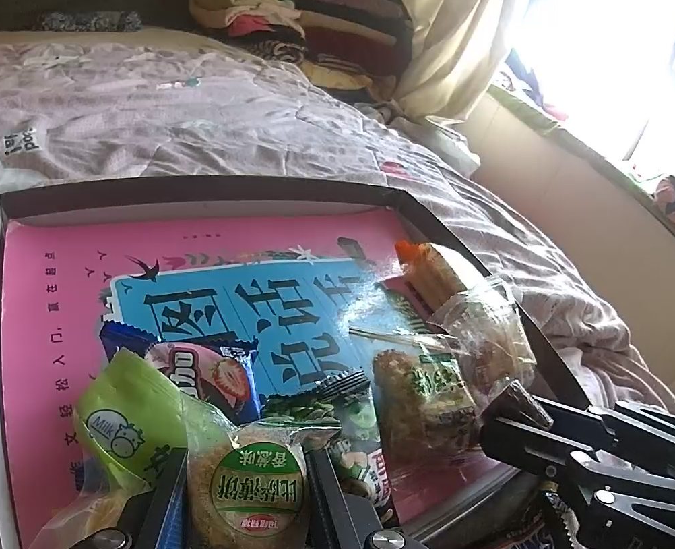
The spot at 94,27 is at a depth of 1191mm.
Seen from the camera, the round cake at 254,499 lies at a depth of 91mm.
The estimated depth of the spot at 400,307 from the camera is 265mm.
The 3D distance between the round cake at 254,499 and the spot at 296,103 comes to 704mm.
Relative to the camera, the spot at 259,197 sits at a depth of 281mm.
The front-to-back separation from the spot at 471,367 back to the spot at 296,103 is 494mm.
